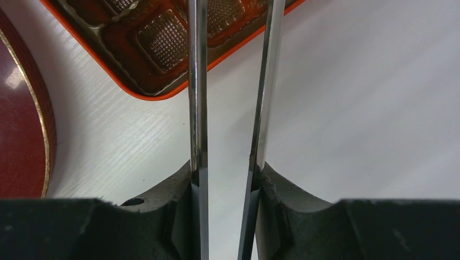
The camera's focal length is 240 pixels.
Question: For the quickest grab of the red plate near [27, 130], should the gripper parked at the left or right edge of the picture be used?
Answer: left

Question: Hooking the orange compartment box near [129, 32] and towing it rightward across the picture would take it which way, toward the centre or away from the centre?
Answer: toward the centre

